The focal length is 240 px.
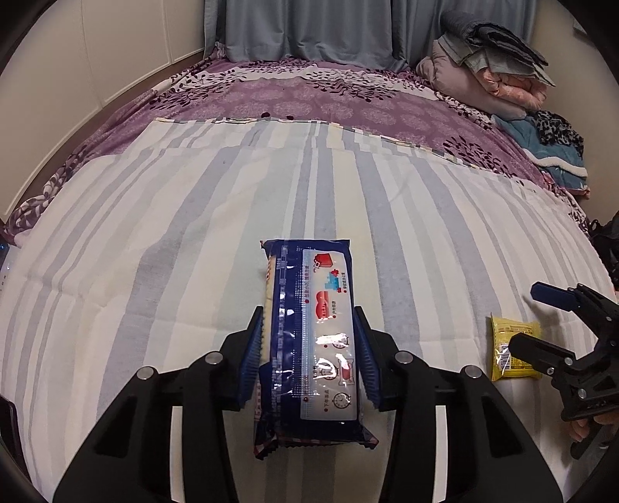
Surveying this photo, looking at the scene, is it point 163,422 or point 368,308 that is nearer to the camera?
point 163,422

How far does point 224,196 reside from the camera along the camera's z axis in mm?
228

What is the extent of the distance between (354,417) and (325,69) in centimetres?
113.0

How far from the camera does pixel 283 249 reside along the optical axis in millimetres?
129

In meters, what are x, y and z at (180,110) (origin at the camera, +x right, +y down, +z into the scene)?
(-0.351, -0.399, 0.507)

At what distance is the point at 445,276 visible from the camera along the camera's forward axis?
176 millimetres

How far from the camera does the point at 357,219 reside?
214mm

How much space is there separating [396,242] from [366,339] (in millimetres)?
128

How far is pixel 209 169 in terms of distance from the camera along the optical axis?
26.6cm

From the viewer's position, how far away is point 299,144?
39.8 cm

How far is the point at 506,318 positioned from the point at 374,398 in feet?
0.565

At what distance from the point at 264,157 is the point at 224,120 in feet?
0.933

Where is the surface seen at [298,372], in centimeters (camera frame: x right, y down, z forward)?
(-0.3, 5.0, 9.1)

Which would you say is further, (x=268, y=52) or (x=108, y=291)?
(x=268, y=52)

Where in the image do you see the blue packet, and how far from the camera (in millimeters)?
(310, 333), 101 millimeters

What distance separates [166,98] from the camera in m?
0.592

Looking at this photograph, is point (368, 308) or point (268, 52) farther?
point (268, 52)

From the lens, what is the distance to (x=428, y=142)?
486 millimetres
